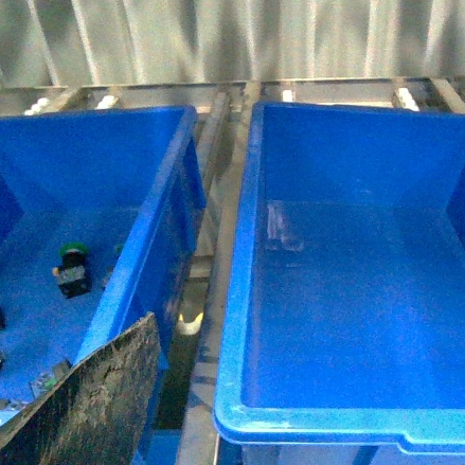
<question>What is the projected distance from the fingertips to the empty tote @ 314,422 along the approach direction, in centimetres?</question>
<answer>8.3 cm.</answer>
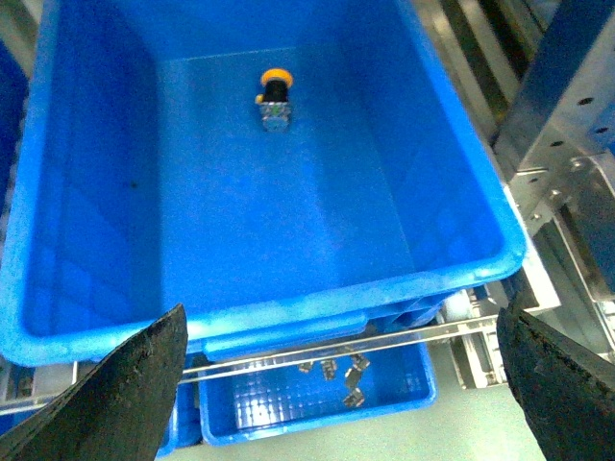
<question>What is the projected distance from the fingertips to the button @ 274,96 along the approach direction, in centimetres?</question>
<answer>43.0 cm.</answer>
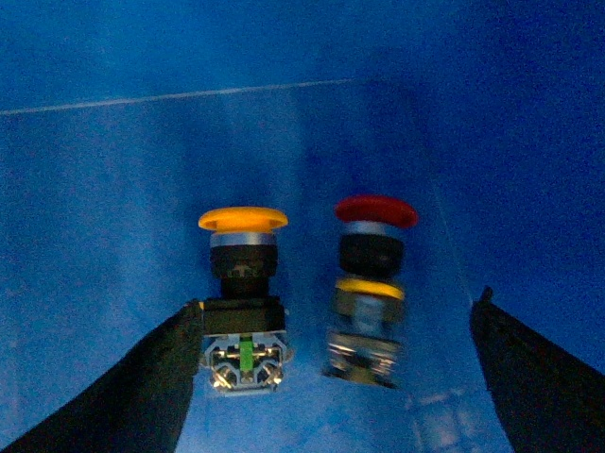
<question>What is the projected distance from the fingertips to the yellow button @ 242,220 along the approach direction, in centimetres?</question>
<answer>6.8 cm.</answer>
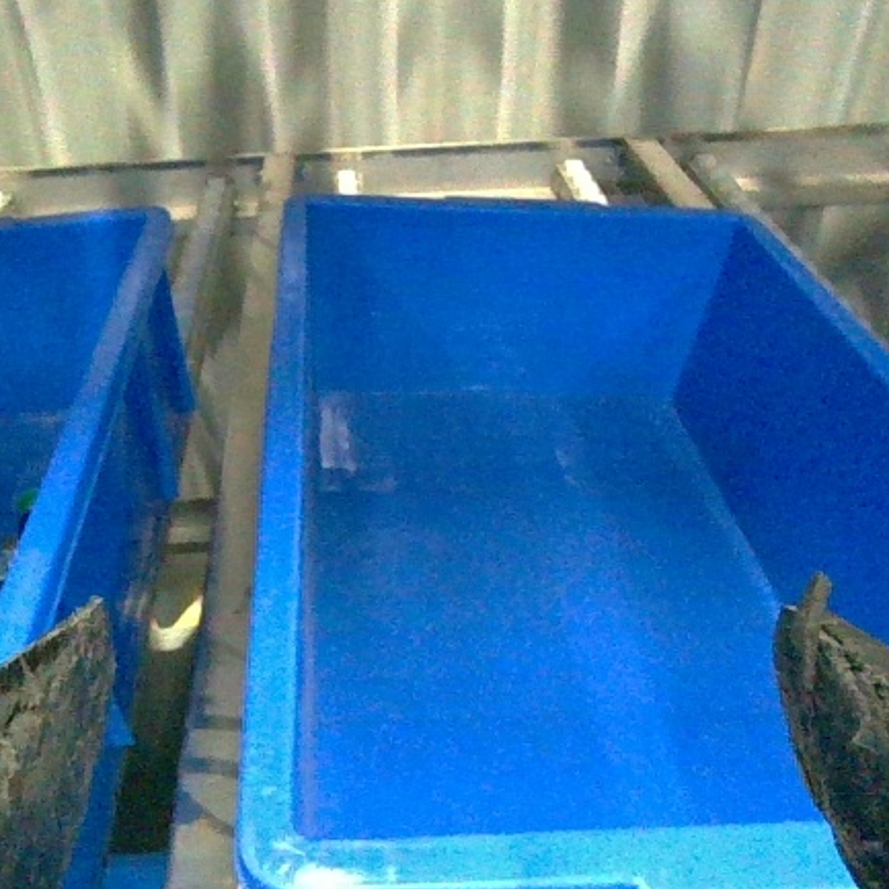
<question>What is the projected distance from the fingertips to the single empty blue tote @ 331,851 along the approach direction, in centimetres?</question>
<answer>6.6 cm.</answer>
